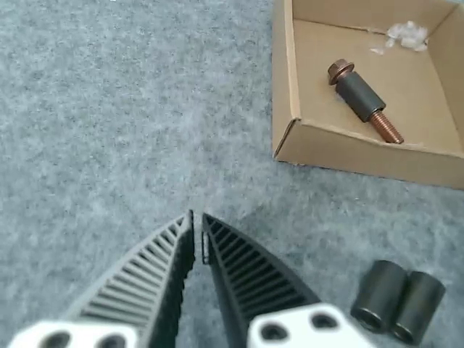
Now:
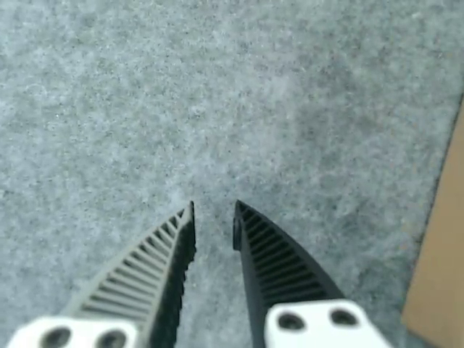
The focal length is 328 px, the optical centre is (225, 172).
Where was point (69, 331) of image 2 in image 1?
on the gripper
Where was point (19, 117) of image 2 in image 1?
out of view
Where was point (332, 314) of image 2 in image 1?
on the gripper
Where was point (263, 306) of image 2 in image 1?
on the gripper
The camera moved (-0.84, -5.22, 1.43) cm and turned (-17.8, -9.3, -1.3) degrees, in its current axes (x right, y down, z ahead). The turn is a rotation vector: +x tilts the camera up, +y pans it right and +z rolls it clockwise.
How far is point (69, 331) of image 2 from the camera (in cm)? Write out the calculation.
Match in image 1: it moves with the camera, so can't triangulate
Depth by eye ≈ 7.2 cm
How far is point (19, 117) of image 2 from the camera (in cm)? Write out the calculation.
Match in image 1: out of view, so can't triangulate
Depth by eye ≈ 15.9 cm
